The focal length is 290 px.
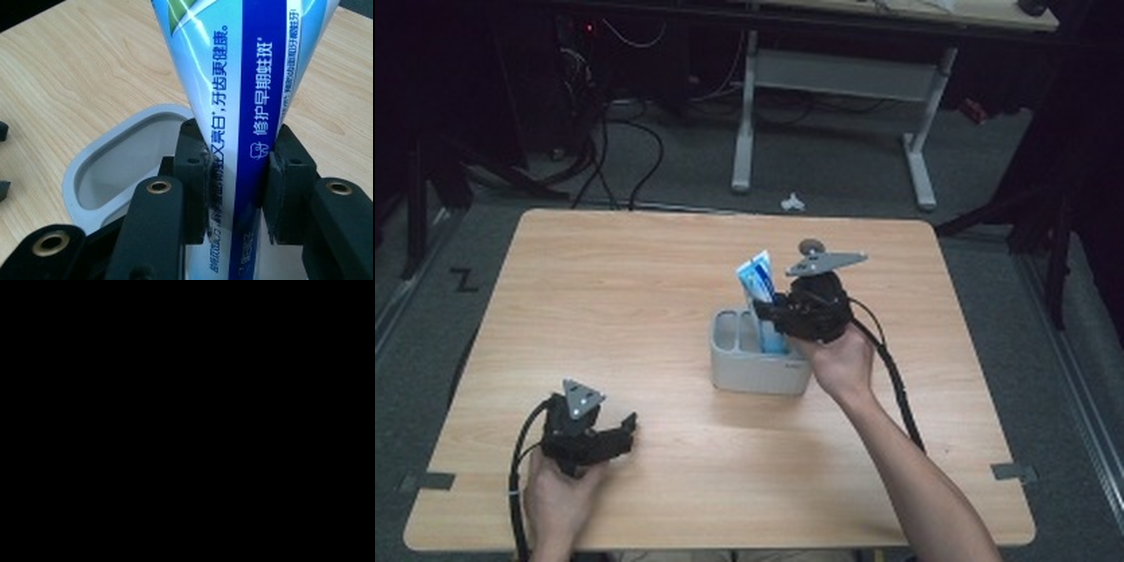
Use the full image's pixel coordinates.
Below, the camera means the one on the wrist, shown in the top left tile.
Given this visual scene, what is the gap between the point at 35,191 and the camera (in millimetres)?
276

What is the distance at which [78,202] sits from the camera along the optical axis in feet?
0.456

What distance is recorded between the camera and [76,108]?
0.325 meters

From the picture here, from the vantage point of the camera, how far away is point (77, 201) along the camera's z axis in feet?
0.451

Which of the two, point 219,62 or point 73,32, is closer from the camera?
point 219,62

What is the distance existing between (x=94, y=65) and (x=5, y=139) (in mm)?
125

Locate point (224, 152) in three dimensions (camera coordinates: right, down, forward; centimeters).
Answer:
(1.1, 0.4, 8.2)

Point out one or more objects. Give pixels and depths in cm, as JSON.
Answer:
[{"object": "blue-and-white toothpaste tube", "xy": [246, 72], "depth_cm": 6.9}]

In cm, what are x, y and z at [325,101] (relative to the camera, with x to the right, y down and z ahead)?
(14.1, -3.9, 28.6)

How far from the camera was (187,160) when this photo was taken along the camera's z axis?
79 mm

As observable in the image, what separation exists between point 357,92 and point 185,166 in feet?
0.922

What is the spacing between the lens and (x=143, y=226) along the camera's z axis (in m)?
0.059

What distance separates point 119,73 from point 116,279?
322 millimetres

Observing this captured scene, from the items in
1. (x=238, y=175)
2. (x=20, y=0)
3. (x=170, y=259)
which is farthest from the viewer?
(x=20, y=0)

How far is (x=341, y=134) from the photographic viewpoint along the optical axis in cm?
26.4

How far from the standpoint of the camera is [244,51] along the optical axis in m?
0.066

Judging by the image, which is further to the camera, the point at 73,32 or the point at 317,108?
the point at 73,32
